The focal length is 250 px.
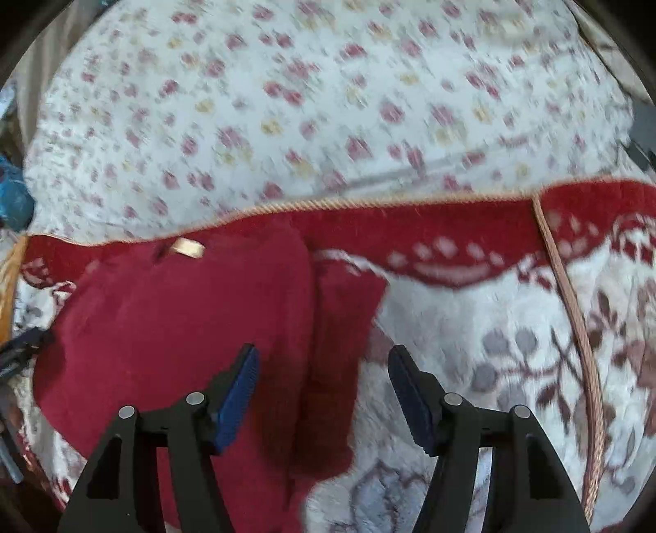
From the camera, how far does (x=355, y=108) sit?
0.24m

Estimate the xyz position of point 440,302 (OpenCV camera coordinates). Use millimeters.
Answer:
(95, 17, 190)

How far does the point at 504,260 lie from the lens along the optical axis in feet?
0.69

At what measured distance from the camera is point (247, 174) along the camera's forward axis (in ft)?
0.94

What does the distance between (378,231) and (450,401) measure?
217 mm

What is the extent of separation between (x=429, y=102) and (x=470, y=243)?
17.5 centimetres

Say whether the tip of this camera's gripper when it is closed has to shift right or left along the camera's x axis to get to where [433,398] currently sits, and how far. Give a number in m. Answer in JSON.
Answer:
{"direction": "right", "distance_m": 0.037}

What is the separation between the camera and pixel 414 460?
11.8 cm

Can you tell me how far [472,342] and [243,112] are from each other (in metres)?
0.34

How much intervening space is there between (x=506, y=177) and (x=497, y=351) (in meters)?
0.24

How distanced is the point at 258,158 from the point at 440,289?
0.816ft

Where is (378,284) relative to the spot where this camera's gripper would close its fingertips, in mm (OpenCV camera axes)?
(40, -35, 58)

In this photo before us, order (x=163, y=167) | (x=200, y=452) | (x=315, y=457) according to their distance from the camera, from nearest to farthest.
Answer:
(x=200, y=452)
(x=315, y=457)
(x=163, y=167)

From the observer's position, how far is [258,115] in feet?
0.82

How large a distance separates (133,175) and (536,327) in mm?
548

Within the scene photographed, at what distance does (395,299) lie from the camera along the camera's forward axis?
0.649 ft

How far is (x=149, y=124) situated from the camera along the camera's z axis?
254 millimetres

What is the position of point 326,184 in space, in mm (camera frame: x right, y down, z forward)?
(4, -116, 283)

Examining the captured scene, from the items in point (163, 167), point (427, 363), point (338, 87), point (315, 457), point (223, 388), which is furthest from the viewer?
point (163, 167)

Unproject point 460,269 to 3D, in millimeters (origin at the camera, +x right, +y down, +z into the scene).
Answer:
(128, -12, 212)

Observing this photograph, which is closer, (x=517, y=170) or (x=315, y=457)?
(x=315, y=457)

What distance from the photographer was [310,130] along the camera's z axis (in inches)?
9.97

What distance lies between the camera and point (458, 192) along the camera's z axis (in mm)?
272

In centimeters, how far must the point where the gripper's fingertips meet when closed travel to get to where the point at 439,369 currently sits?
8.7

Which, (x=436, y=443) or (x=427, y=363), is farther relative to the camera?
(x=427, y=363)

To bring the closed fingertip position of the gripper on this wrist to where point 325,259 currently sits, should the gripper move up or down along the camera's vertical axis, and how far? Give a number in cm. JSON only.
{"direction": "up", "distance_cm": 5.8}

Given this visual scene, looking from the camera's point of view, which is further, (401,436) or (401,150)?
(401,150)
